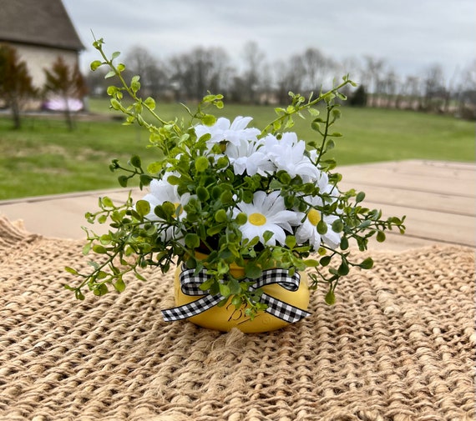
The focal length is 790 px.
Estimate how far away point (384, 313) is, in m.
0.627
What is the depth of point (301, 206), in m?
0.553
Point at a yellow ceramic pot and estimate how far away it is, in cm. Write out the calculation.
Position in the image: (238, 316)
Endpoints: (176, 304), (308, 304)
Size in the image = 308 − 176 = 132 px
Actual size ≈ 9.6 cm
Distance from the camera = focal length × actual size / size in the image = 790 × 9.6 / 132 = 57.5 cm
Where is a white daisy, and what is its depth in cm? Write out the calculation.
Position in the image: (228, 131)
Endpoints: (195, 132), (258, 129)
Size in the image = √((258 − 195)² + (132 − 129)²) = 63 px
Actual size ≈ 4.5 cm
Distance from the camera = focal length × actual size / size in the image = 790 × 4.5 / 63 = 56.4 cm
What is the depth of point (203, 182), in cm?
54.0
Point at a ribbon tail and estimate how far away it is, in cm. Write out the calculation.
Position in the image: (191, 308)
Endpoints: (164, 318), (222, 297)
Size in the image = √((222 − 164)² + (318 − 297)²) = 62 px
Actual size ≈ 4.6 cm
Distance from the camera = focal length × actual size / size in the image = 790 × 4.6 / 62 = 58.6 cm
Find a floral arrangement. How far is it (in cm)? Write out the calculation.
Position in the image: (230, 199)
Endpoints: (102, 199), (402, 219)
Size in the image = √((402 − 102)² + (219 − 199)²) = 301 px
Actual size ≈ 21.2 cm
Distance from the camera = focal length × actual size / size in the image = 790 × 21.2 / 301 = 55.6 cm
